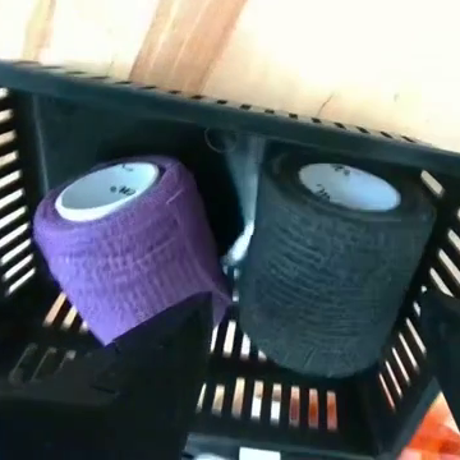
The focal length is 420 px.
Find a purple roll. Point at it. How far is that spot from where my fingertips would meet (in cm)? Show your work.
Where the fingertips would meet: pixel (320, 306), depth ≈ 11.0 cm
Purple roll: pixel (132, 261), depth ≈ 11.0 cm
Forward = object depth - fingertip depth = 11.0 - 11.0 = 0.0 cm
Right of the fingertips ≈ -5.0 cm
Down from the fingertips ≈ -1.2 cm
Distance = sqrt(forward^2 + right^2 + down^2) = sqrt(0.0^2 + (-5.0)^2 + (-1.2)^2) = 5.1 cm
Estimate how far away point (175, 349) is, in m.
0.079
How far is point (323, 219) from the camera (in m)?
0.100
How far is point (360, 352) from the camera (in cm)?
12.2
